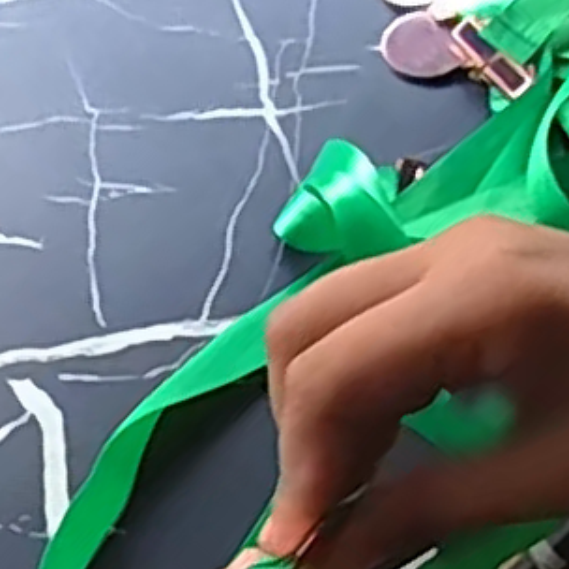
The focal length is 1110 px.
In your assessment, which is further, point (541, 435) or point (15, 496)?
point (15, 496)

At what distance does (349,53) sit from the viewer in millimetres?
518

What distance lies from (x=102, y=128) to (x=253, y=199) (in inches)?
3.03

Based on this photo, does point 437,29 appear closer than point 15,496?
No

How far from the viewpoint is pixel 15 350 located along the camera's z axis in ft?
1.375

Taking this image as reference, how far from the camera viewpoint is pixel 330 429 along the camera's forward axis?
0.798 ft

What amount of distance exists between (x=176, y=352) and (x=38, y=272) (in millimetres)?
69

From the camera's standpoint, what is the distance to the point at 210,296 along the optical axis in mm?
441

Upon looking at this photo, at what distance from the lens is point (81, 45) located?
1.704 feet

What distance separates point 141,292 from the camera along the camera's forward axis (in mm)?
439

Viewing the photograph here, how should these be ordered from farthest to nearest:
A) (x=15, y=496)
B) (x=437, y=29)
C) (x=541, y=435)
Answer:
(x=437, y=29) > (x=15, y=496) > (x=541, y=435)

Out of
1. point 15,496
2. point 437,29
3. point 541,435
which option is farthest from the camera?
point 437,29

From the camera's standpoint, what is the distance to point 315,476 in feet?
0.811

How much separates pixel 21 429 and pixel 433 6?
0.907ft

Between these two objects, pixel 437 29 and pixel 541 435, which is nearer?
pixel 541 435

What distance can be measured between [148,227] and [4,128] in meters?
0.086

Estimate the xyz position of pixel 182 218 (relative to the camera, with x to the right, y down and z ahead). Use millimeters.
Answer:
(-43, -27, 464)

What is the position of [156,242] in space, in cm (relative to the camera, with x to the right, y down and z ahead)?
(-5.3, -1.7, 45.5)

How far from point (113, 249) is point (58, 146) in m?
0.062

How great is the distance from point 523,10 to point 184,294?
20.0 centimetres

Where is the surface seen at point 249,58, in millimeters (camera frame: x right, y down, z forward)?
(-17, -102, 517)

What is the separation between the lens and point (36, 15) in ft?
1.734

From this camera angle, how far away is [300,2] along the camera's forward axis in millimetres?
543
